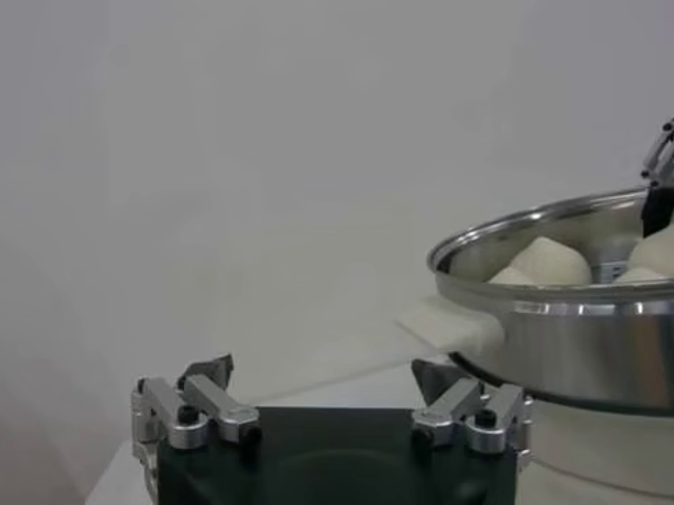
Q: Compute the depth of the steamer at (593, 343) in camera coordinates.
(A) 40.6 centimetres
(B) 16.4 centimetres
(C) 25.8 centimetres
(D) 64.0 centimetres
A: (C)
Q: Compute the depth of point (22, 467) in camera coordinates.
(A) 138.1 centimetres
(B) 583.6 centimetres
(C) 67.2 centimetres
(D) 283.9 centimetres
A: (C)
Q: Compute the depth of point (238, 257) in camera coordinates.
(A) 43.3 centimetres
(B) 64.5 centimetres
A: (B)
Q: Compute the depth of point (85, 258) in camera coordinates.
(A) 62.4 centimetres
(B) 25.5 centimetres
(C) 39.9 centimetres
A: (A)
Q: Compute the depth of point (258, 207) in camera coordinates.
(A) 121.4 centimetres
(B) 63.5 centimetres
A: (B)
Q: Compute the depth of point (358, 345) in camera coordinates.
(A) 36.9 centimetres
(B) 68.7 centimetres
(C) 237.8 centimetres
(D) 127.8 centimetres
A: (B)
